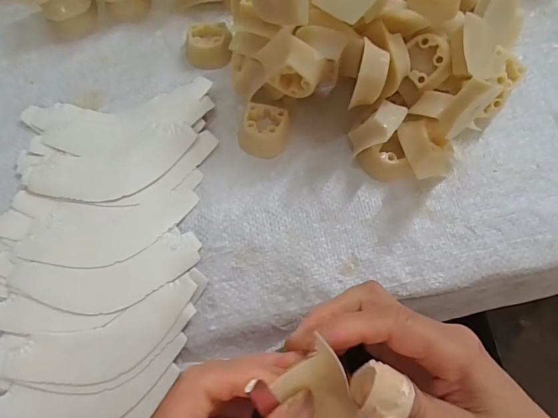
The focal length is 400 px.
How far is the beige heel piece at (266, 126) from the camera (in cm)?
29.7
